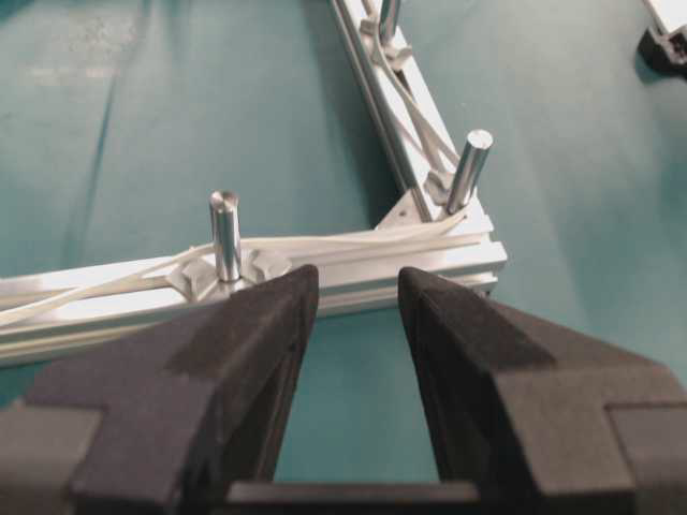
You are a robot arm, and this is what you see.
which one is more distant the surface at (300,235) or the surface at (404,44) -> the surface at (404,44)
which one is more distant the surface at (385,45) or the surface at (122,255) -> the surface at (385,45)
Work out how far the surface at (385,182) is from the surface at (385,45). -> 95 mm
How far is the surface at (411,211) from me, looking through this camera? -> 365 mm
How far back from the lens is the surface at (276,225)? -> 380 mm
Work out how far the surface at (385,182) is from the camera's viewpoint. -> 406 mm
Distance, the surface at (411,211) to the surface at (404,44)? -> 131 mm
How much is the distance from the surface at (276,225) to the surface at (122,255)? -> 83 mm
